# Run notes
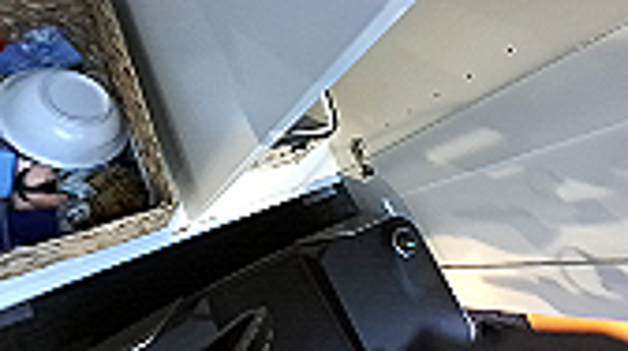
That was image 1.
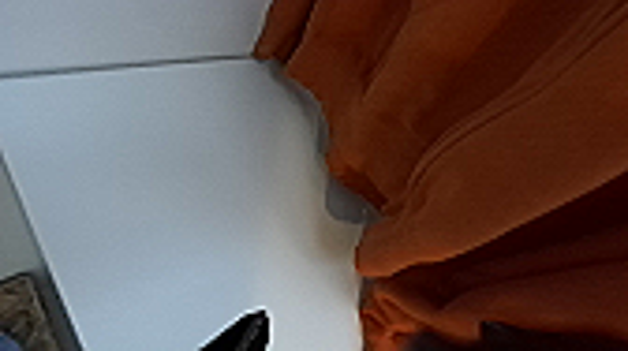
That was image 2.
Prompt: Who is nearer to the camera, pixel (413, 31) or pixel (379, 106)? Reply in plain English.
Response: Going with pixel (413, 31).

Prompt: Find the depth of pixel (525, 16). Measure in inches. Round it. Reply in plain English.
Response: Pixel (525, 16) sits about 9 inches away.

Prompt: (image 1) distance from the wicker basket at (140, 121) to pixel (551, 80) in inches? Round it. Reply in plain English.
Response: 23 inches

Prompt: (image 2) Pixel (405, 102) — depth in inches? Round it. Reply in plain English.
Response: I'd estimate 11 inches.

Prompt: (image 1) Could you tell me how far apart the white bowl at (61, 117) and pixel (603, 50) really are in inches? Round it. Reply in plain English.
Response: I'd say 29 inches.

